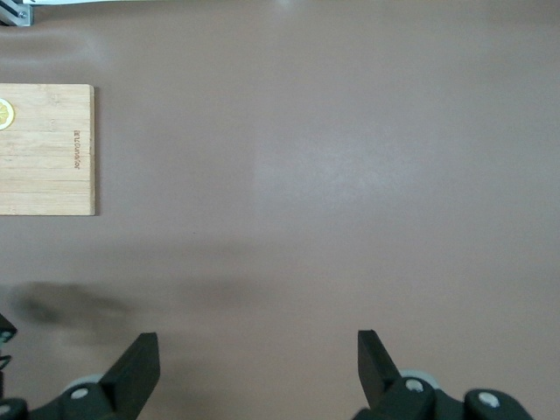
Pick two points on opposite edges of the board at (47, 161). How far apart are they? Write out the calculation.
Physical span ≈ 23.6 cm
Edges: (47, 84), (47, 214)
Span in pixels = 214 - 84 = 130 px
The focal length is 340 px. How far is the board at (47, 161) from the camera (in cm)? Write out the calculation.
Distance = focal length × physical span / span in pixels = 340 × 23.6 / 130 = 61.7 cm
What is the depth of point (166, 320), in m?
0.636
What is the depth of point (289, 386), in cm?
63.9
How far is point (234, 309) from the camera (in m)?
0.635
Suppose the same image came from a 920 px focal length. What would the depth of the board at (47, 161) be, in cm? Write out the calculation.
Distance = focal length × physical span / span in pixels = 920 × 23.6 / 130 = 167.0 cm
